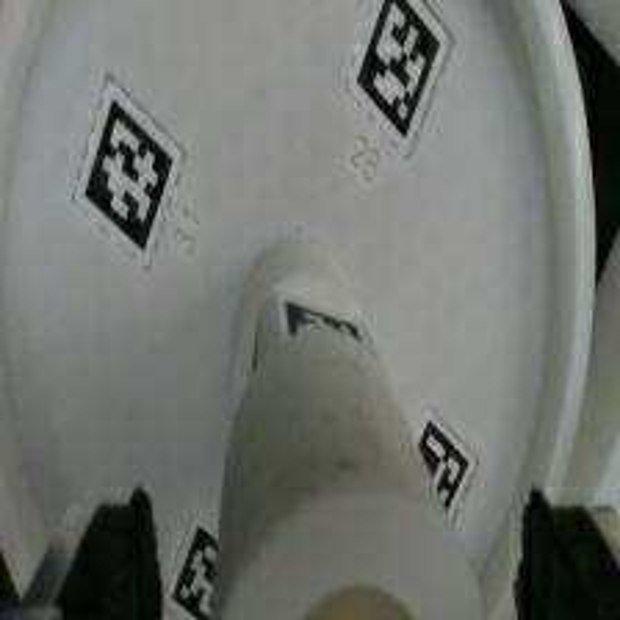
> Is pixel (325, 433) set back farther from the camera than pixel (577, 402)? Yes or no?
No.
> closest to cam between pixel (114, 496) and pixel (593, 568)?
Pixel (593, 568).
> Give the depth of pixel (161, 261) relative to the camera.
0.147 m.
